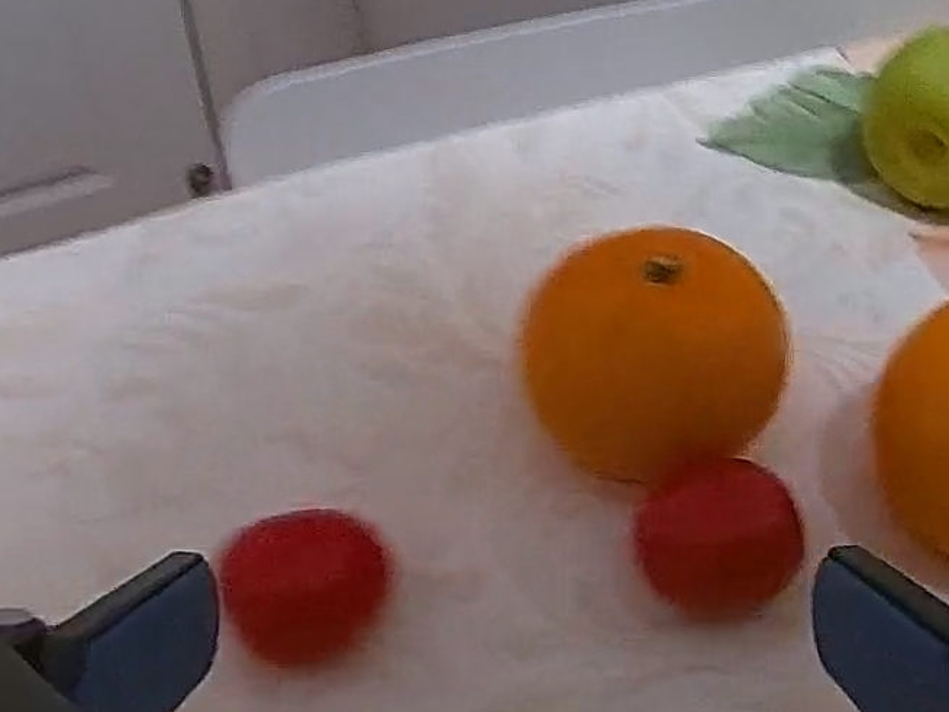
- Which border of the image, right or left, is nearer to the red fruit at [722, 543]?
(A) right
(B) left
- (A)
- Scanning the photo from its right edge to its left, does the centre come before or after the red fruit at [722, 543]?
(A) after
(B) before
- (A)
